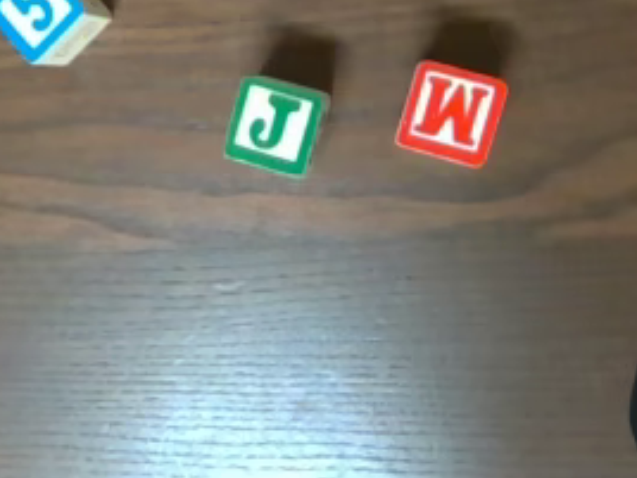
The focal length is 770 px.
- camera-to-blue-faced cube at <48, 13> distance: 29 centimeters
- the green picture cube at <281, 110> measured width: 3 centimeters
